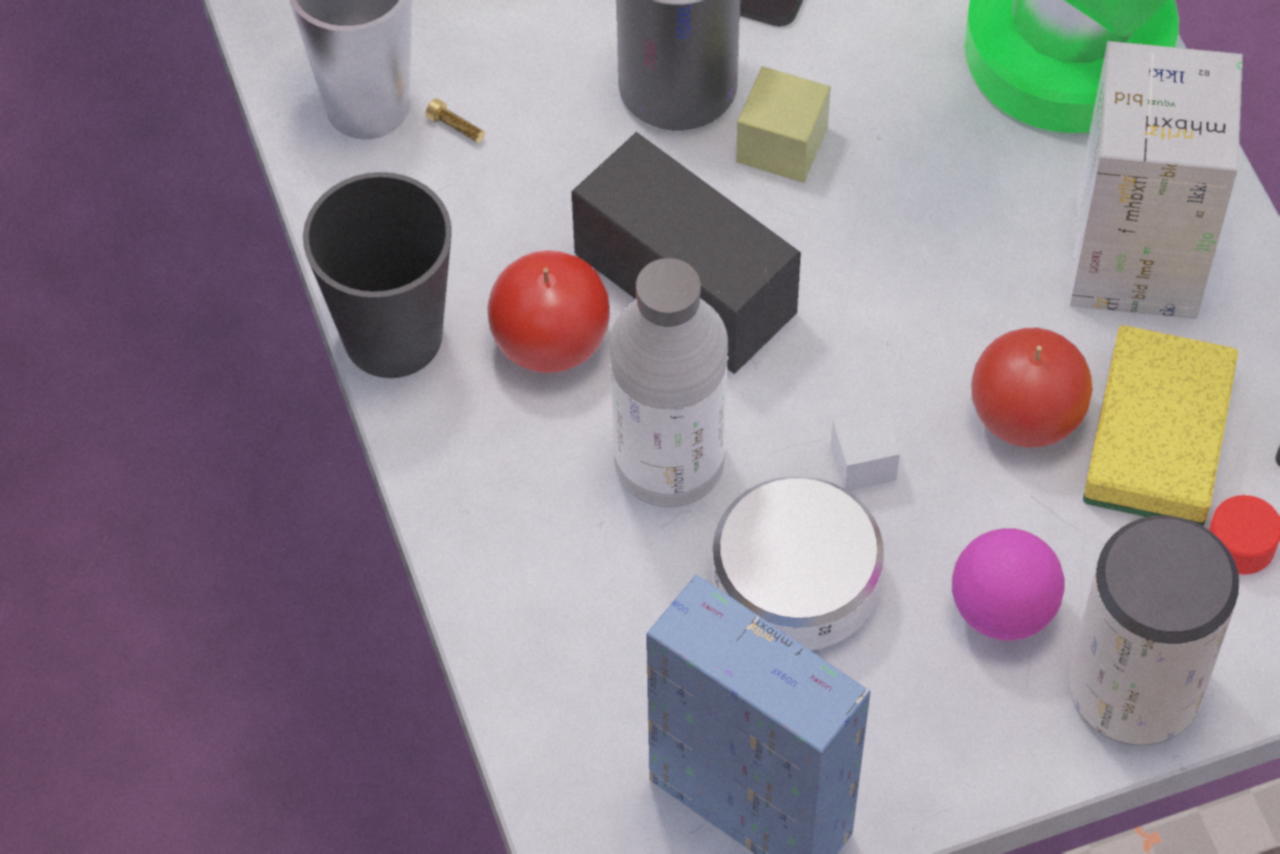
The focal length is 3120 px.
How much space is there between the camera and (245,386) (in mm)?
2358

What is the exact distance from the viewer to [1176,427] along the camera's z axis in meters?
1.583

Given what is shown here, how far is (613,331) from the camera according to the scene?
1504 millimetres

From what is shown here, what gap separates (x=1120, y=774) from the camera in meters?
1.516

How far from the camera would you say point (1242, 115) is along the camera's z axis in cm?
247.3

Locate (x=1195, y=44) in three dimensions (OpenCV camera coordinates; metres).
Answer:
(0.447, -0.308, 2.508)

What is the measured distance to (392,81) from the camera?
1665mm

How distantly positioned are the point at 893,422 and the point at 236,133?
998 millimetres

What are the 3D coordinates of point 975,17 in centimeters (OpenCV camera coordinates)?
(18.3, -22.3, 170.1)

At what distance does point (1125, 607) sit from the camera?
1.425 meters

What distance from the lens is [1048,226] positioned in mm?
1674

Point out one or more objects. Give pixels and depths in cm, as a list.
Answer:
- can [801, 558]: 153.7 cm
- cube [783, 124]: 166.1 cm

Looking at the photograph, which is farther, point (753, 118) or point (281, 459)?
point (281, 459)

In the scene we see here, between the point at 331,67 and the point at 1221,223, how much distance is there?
1.539 ft

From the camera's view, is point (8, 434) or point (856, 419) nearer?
point (856, 419)

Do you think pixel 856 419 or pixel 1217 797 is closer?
pixel 856 419

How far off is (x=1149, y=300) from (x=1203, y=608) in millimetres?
257

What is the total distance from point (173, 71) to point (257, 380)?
30.1cm
